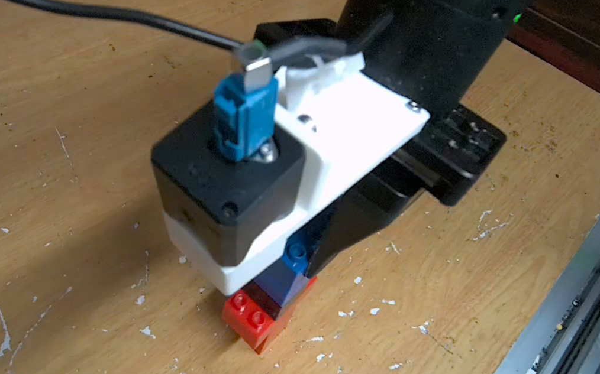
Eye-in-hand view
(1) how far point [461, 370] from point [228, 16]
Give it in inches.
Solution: 19.6 inches.
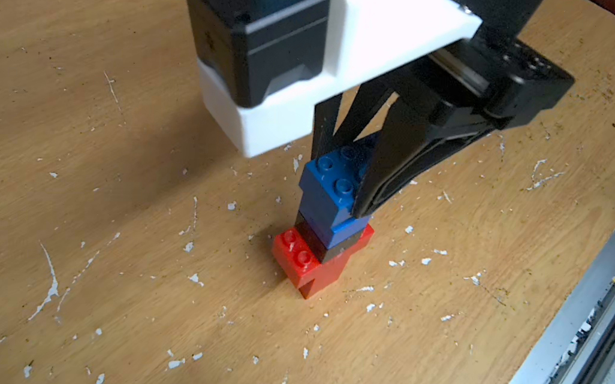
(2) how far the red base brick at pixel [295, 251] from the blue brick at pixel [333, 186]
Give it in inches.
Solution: 2.5 inches.
